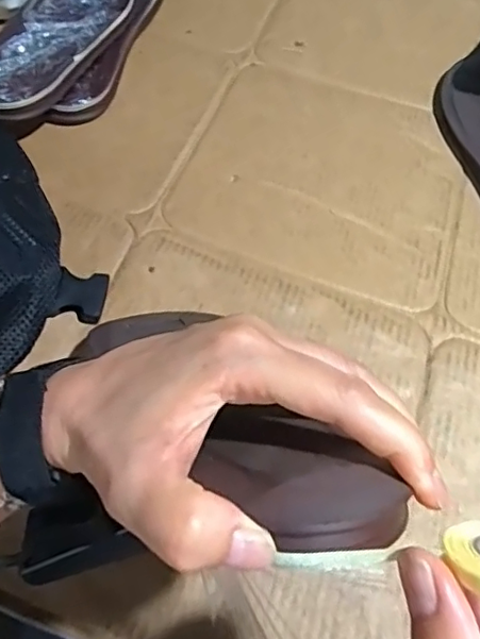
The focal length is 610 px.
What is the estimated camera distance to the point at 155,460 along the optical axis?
0.206m

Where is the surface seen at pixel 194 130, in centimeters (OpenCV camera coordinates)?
(-4.3, -18.2, 55.1)

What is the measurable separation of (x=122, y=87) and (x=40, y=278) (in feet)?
0.836

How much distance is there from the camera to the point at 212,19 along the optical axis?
2.073 ft

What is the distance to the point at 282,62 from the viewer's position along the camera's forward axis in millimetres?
613

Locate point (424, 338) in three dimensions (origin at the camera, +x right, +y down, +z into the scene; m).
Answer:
(0.136, 0.010, 0.464)

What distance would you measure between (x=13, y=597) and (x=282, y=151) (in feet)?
1.310

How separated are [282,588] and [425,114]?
0.443m

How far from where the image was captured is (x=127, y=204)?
496 mm

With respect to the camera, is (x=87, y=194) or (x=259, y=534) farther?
(x=87, y=194)

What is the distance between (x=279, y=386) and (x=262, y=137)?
15.40 inches

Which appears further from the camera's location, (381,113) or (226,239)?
(381,113)

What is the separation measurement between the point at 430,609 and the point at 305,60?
0.565 m

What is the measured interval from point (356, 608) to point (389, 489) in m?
0.203

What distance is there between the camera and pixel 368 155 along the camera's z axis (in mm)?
552

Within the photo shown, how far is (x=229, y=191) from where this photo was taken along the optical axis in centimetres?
52.0

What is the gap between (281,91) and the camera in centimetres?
59.2

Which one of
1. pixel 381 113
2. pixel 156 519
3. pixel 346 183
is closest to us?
pixel 156 519

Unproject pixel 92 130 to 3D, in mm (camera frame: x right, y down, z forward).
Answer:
(-140, -181, 546)

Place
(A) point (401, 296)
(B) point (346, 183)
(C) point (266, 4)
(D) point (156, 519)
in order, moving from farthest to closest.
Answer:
(C) point (266, 4)
(B) point (346, 183)
(A) point (401, 296)
(D) point (156, 519)

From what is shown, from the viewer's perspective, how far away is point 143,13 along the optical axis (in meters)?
0.586

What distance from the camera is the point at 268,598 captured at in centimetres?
38.2

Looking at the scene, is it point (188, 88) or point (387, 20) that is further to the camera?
point (387, 20)
